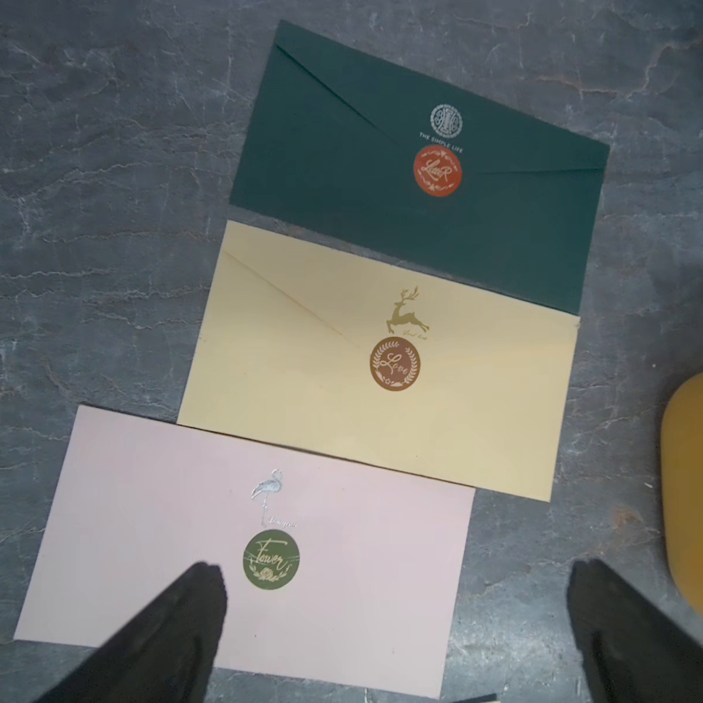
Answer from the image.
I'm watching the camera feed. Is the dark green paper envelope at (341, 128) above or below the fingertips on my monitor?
above
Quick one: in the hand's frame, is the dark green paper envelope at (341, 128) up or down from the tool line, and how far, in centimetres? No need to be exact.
up 9 centimetres
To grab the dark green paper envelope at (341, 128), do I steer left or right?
left
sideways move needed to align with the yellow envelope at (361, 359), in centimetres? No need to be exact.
left 2 centimetres
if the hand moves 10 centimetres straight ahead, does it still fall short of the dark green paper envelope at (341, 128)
yes
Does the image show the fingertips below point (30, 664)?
no
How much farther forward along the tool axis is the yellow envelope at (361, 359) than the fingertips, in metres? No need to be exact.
approx. 0.14 metres
